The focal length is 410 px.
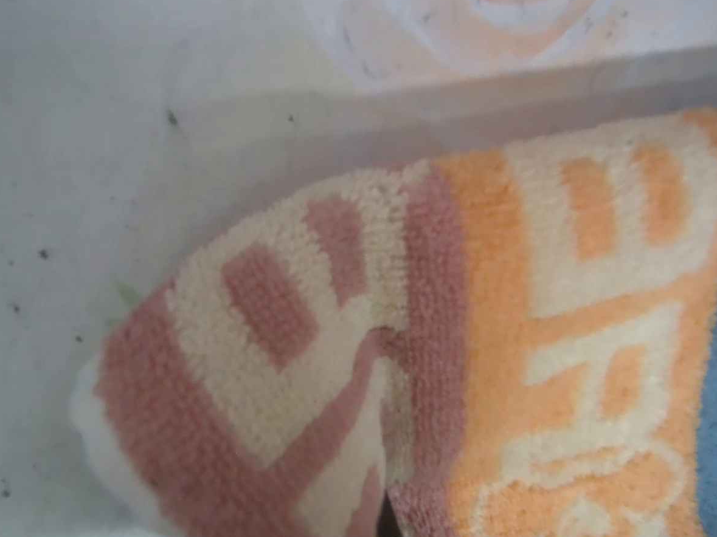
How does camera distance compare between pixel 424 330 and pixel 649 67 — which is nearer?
pixel 424 330

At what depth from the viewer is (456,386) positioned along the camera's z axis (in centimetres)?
8.0

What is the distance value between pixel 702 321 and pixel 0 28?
0.15 metres

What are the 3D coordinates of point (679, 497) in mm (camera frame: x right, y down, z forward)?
(79, 53, 102)

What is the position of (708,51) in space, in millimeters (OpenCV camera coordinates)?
(83, -48, 100)

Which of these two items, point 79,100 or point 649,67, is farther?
point 649,67

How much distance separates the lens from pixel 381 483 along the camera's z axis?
7.4cm

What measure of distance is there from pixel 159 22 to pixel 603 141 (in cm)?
8.5

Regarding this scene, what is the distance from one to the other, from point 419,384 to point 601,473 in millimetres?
55

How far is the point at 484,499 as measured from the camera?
0.09 m

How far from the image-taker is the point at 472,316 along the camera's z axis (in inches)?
2.96

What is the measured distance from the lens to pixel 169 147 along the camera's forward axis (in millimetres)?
80

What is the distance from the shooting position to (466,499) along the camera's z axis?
0.09 metres

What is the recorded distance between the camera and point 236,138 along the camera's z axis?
8.2 cm

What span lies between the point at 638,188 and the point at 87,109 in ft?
0.34

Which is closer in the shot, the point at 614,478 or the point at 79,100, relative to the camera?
the point at 79,100

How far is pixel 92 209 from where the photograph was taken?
3.12 inches

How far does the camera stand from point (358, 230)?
69 mm

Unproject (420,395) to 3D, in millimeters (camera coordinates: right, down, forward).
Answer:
(12, 23, 79)

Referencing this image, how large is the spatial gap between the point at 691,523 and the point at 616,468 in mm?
27

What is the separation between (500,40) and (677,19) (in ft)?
0.15
